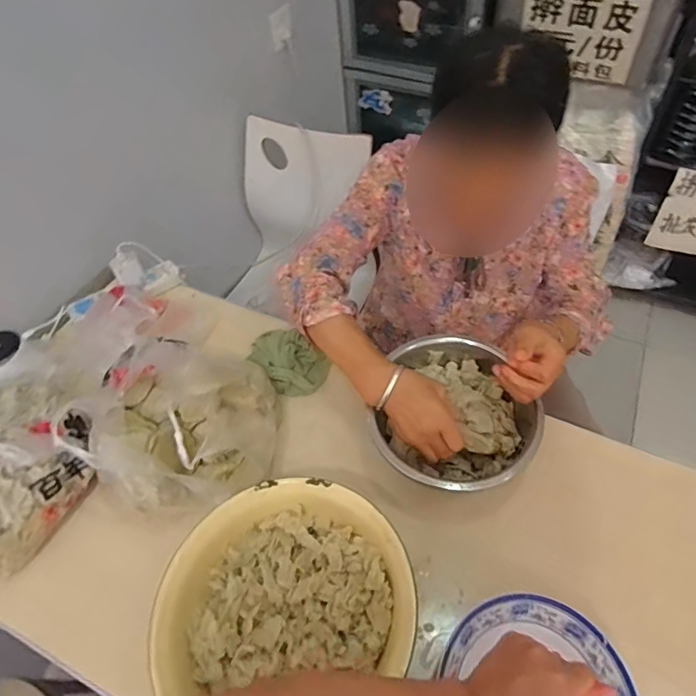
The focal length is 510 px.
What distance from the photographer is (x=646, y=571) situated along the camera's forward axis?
63.9 cm

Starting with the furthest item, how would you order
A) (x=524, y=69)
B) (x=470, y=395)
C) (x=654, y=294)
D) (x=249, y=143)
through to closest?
(x=654, y=294), (x=249, y=143), (x=470, y=395), (x=524, y=69)

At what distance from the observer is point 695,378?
5.484 ft

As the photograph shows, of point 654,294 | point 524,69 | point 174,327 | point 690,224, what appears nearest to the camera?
point 524,69

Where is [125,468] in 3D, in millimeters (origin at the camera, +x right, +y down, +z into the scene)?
(-266, 143, 638)

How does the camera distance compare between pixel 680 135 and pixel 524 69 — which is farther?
pixel 680 135

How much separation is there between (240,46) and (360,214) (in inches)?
26.77

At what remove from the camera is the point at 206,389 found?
2.330 feet

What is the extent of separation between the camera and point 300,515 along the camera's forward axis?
649mm

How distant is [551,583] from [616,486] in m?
0.15

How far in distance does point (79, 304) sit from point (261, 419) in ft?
1.50

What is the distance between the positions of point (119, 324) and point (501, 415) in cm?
59.2

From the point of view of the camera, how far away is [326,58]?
150.2 centimetres

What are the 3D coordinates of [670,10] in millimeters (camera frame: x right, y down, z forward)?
(767, -803, 1126)

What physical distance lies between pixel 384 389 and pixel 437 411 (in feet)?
0.25

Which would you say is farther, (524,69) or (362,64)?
(362,64)

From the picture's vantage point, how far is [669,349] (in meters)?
1.68

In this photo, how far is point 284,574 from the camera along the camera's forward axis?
61.6cm

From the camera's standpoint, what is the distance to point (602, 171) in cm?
132.2

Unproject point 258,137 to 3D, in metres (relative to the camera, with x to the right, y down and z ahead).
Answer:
(-0.221, -0.524, 1.252)

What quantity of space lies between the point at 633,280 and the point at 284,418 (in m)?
1.44

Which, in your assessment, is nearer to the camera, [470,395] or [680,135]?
[470,395]

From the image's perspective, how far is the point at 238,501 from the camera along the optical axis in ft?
2.05
